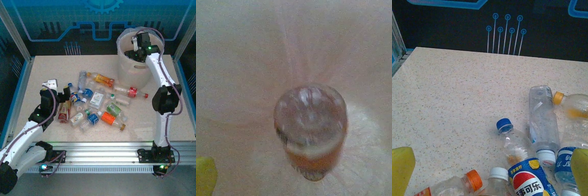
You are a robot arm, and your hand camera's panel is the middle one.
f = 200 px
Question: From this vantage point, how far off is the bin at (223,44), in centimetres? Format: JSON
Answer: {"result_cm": 34}

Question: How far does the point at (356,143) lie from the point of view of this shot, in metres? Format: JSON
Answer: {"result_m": 0.29}

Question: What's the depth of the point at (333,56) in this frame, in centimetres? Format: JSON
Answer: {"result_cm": 33}

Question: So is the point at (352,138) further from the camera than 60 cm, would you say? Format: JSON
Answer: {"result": false}

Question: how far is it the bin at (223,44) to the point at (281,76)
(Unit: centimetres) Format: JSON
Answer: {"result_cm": 11}

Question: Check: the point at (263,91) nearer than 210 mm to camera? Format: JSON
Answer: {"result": false}

